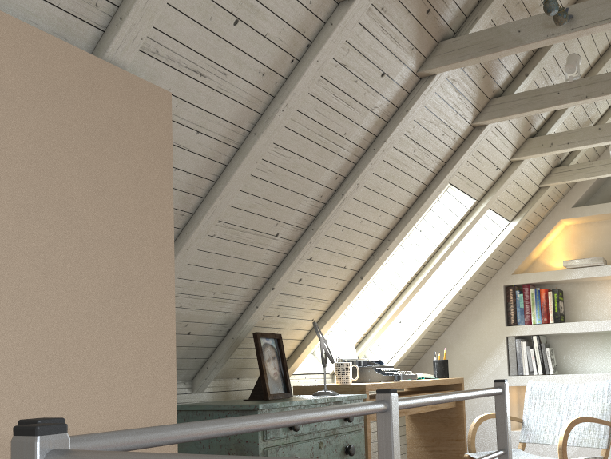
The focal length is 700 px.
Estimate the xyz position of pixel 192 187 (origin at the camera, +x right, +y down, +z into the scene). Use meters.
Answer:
(-0.33, -0.12, 2.12)

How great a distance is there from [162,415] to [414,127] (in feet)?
5.22

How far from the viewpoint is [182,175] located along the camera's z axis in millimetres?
2057

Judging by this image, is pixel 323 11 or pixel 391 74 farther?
pixel 391 74

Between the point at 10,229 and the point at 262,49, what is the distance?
911 millimetres

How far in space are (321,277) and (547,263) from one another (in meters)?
2.21

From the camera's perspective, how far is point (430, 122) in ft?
9.10

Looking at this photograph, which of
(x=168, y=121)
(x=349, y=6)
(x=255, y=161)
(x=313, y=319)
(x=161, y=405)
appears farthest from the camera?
(x=313, y=319)

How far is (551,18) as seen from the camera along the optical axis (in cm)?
228

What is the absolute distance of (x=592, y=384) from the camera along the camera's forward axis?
10.9ft

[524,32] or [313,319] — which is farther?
[313,319]

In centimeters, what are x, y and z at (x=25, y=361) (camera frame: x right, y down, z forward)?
(-51, 24, 128)

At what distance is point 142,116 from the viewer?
1.65m

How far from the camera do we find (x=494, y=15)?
2585 millimetres

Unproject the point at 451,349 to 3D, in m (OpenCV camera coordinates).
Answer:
(0.98, 0.80, 4.65)

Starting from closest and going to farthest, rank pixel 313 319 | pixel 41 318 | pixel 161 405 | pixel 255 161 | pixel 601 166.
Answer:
1. pixel 41 318
2. pixel 161 405
3. pixel 255 161
4. pixel 313 319
5. pixel 601 166

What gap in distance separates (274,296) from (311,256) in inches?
8.8

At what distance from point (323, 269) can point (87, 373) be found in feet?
5.49

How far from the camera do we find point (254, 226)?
2451 millimetres

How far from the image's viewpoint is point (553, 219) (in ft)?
14.6

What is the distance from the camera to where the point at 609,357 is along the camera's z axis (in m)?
4.32

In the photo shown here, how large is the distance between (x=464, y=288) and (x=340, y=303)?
1.27 m
